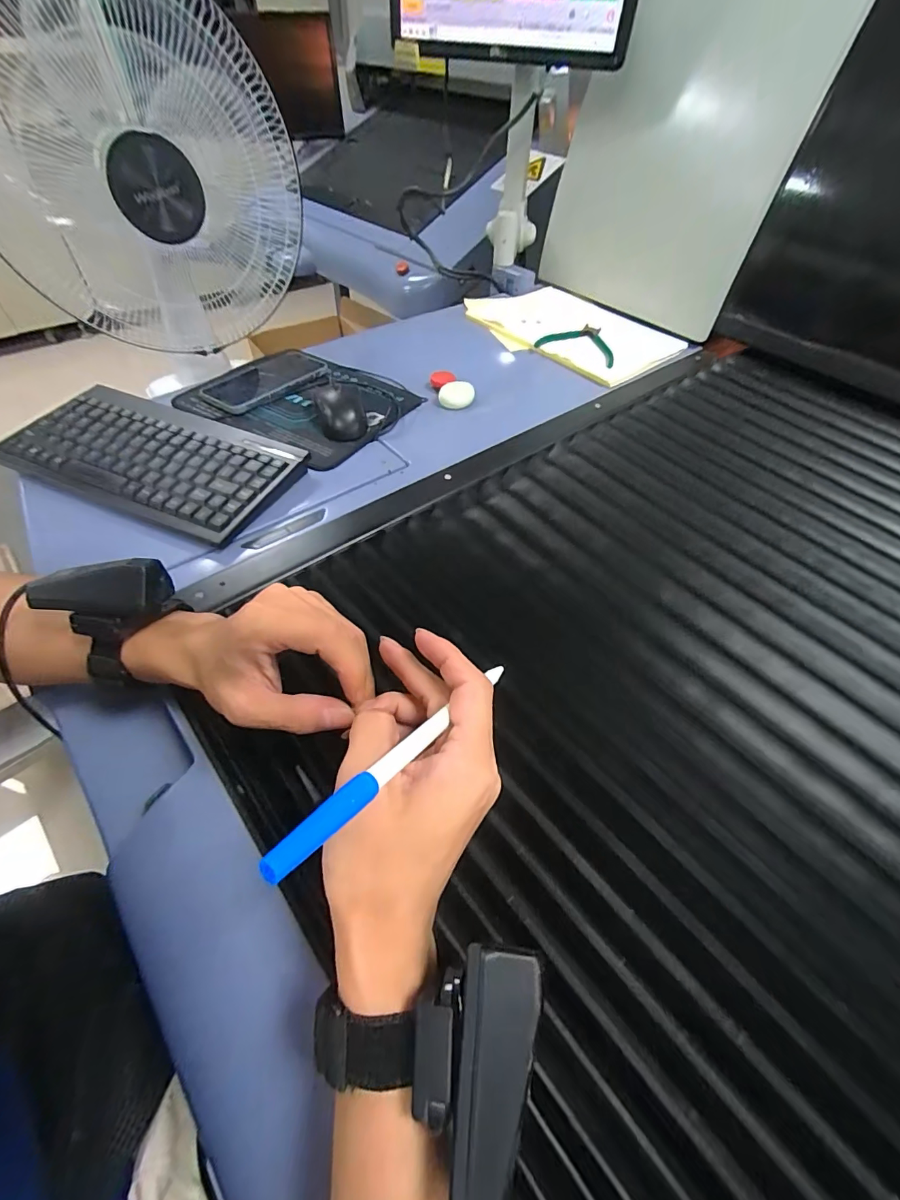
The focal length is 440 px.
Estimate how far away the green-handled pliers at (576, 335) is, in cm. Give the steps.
Opposite edges: (533, 342), (613, 364)
Real size across the view ≈ 13.8 cm
Size in pixels = √((613 - 533)² + (364 - 342)²) = 83 px
Depth = focal length · real size / size in pixels = 440 · 13.8 / 83 = 73.2 cm
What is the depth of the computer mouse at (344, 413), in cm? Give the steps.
Opposite edges: (338, 383), (338, 442)
Real size across the view ≈ 7.3 cm
Size in pixels = 442 - 383 = 59 px
Depth = focal length · real size / size in pixels = 440 · 7.3 / 59 = 54.4 cm
